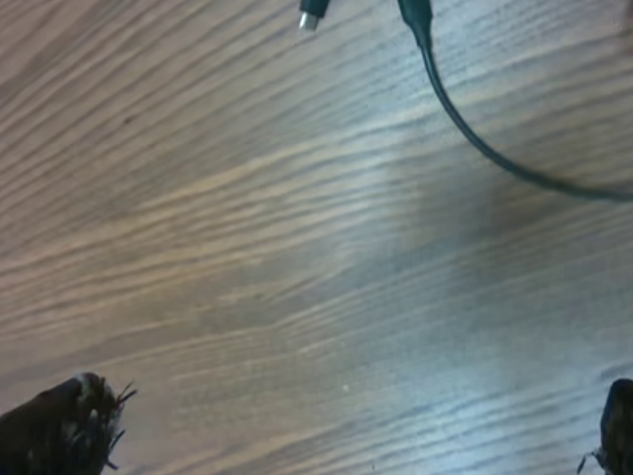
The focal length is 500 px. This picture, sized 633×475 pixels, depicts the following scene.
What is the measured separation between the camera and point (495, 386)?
0.27 m

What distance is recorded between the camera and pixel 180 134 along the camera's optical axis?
0.28 metres

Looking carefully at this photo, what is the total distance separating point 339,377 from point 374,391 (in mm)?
22

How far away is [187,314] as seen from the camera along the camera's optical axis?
12.33 inches

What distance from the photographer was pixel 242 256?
0.29 m

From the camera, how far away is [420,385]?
278 millimetres

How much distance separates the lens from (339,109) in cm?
25.2

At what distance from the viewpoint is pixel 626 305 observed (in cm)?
23.3

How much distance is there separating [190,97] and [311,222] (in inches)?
3.74

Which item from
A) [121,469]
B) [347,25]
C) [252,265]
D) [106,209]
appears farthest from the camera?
[121,469]

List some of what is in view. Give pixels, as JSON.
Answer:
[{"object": "cables", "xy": [538, 180]}]

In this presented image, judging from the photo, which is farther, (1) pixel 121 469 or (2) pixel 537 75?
(1) pixel 121 469

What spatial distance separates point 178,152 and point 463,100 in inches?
6.24

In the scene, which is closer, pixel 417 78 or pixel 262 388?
pixel 417 78

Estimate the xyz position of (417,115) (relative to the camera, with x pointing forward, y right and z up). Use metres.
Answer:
(0.241, 0.050, 0.060)

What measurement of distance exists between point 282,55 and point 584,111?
5.90 inches

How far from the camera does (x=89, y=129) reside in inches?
11.81

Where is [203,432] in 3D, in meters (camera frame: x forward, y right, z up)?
(0.334, -0.072, -0.127)
